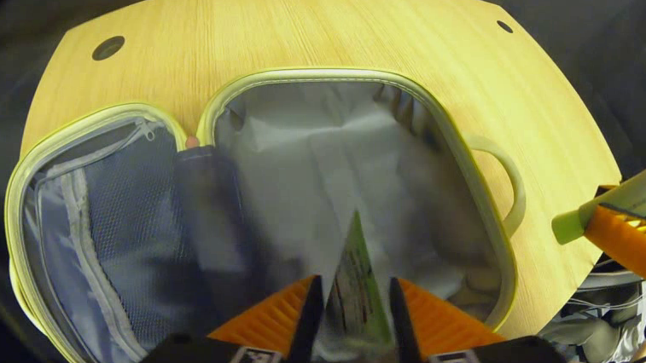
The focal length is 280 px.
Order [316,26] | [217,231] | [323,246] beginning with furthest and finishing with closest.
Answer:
[316,26] → [323,246] → [217,231]

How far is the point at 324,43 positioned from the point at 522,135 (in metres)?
0.357

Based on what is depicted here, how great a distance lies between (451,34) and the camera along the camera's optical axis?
41.4 centimetres

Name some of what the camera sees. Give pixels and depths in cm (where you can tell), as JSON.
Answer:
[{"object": "suitcase", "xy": [258, 197], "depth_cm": 24.2}, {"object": "pale tube", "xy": [643, 193]}, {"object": "wooden table", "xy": [327, 26], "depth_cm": 35.0}]

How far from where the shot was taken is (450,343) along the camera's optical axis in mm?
74

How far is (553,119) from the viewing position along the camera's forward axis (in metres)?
0.401

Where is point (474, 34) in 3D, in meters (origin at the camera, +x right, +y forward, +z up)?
(0.314, 0.439, 0.360)

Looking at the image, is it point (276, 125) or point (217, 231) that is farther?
point (276, 125)

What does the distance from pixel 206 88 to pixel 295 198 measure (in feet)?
0.591

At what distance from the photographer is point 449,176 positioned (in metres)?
0.241

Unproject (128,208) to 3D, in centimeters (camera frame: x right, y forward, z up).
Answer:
(-15.7, 17.8, -2.6)

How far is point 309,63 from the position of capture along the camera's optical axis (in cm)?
31.8

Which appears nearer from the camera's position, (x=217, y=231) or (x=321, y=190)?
(x=217, y=231)

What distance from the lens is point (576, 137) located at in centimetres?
40.4

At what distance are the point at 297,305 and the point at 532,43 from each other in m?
0.904

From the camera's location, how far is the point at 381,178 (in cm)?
27.6

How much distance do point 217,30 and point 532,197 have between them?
53.5cm

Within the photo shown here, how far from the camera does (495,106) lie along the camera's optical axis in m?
0.365
